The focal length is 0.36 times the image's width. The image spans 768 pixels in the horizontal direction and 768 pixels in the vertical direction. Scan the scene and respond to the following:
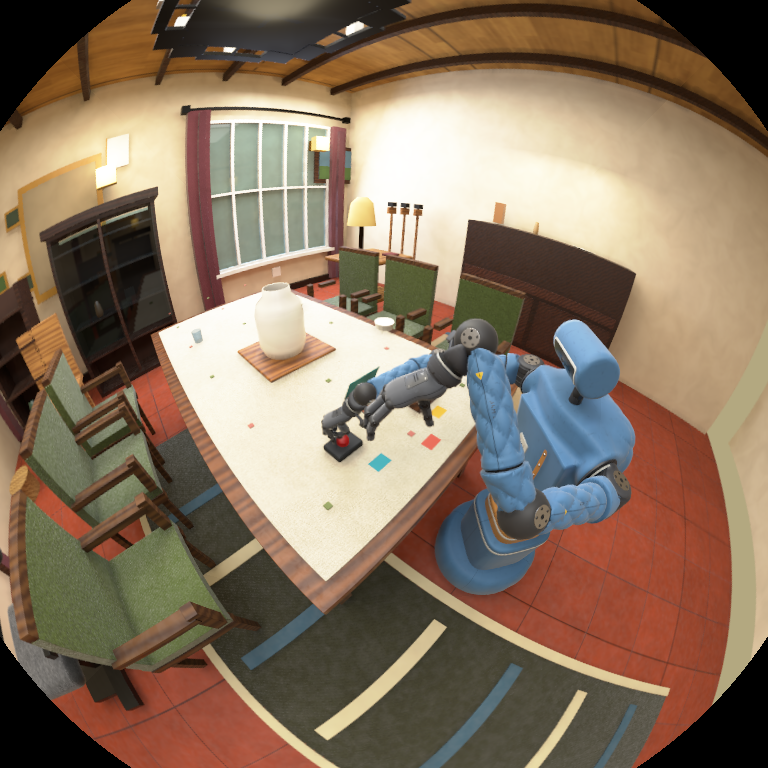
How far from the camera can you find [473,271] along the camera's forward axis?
3.209m

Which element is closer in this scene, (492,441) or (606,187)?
(492,441)

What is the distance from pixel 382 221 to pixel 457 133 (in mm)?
2062

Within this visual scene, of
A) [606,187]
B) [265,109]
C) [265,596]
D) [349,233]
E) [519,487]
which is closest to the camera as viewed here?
[519,487]

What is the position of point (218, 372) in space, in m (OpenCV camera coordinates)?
(-0.879, -0.061, 1.291)

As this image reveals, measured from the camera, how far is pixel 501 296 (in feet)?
5.963

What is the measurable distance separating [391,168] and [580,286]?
11.410ft

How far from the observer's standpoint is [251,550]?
48.09 inches

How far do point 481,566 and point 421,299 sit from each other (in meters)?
2.029

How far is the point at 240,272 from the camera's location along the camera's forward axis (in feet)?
12.266

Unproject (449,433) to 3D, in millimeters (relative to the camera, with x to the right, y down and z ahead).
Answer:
(256, 193, 1050)

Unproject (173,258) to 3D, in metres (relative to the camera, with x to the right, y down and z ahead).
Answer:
(-2.916, -1.739, 2.780)

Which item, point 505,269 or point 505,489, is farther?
point 505,269

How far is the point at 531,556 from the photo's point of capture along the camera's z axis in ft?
3.641

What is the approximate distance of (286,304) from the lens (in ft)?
4.033

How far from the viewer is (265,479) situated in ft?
2.732

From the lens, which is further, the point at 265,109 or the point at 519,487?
the point at 265,109

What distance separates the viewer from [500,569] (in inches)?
42.11

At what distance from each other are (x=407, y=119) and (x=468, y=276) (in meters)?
3.556

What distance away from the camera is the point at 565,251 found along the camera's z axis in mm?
2338

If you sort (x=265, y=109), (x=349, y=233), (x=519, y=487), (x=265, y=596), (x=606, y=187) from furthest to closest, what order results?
1. (x=349, y=233)
2. (x=265, y=109)
3. (x=606, y=187)
4. (x=265, y=596)
5. (x=519, y=487)

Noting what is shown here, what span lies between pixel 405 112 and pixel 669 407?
19.439 feet

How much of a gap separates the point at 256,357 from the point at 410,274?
1.498m
